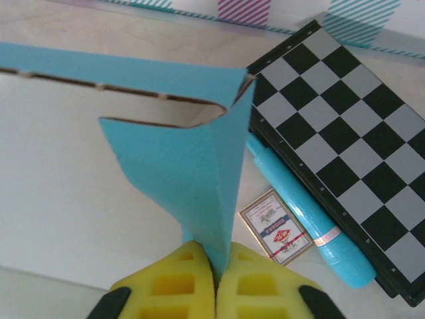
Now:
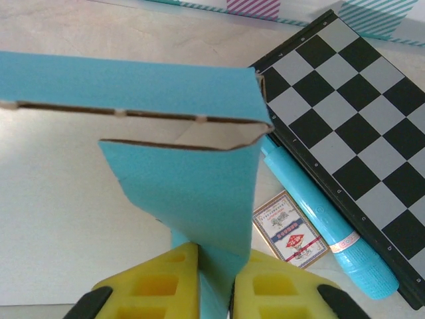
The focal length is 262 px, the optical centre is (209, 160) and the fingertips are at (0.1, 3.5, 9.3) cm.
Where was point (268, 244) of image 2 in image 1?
[257, 239]
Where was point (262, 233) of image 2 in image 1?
[251, 229]
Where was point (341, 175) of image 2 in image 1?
[324, 174]
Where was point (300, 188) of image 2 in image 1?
[286, 186]
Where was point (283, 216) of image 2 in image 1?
[271, 213]
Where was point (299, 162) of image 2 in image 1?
[286, 162]
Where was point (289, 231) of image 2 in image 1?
[276, 227]
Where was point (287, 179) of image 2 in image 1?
[275, 178]
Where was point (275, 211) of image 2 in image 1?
[263, 207]
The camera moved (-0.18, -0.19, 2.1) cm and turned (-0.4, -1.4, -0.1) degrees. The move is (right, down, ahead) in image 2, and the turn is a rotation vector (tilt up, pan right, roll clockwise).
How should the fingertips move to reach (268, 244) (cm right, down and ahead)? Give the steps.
In image 1: (257, 239)
Lens distortion: small
Corrected for the turn = (257, 239) rotated by (0.4, 1.4, 0.1) degrees = (263, 237)
Parallax in y = 237 - 244 = -7 px, too small to triangulate
Depth by eye: about 32.1 cm
Right of the camera = (x - centre x) * depth / focal length = (268 - 209) * 32.1 / 262 = 7.2 cm
Down from the camera = (y - centre y) * depth / focal length = (244 - 160) * 32.1 / 262 = 10.3 cm
Offset = (right, down, depth) - fingertips = (7.2, 10.3, 32.1) - (0.1, 3.5, 9.3) = (7.1, 6.8, 22.8) cm
Would the fingertips close on that exact spot? no
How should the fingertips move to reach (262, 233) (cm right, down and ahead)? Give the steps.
In image 1: (251, 229)
Lens distortion: small
Corrected for the turn = (251, 229) rotated by (0.4, 1.4, 0.1) degrees = (257, 227)
Parallax in y = 227 - 233 = -6 px, too small to triangulate
Depth by eye: about 32.4 cm
Right of the camera = (x - centre x) * depth / focal length = (262 - 209) * 32.4 / 262 = 6.6 cm
Down from the camera = (y - centre y) * depth / focal length = (233 - 160) * 32.4 / 262 = 9.0 cm
Offset = (right, down, depth) - fingertips = (6.6, 9.0, 32.4) - (0.1, 3.5, 9.3) = (6.5, 5.5, 23.1) cm
Would the fingertips close on that exact spot? no
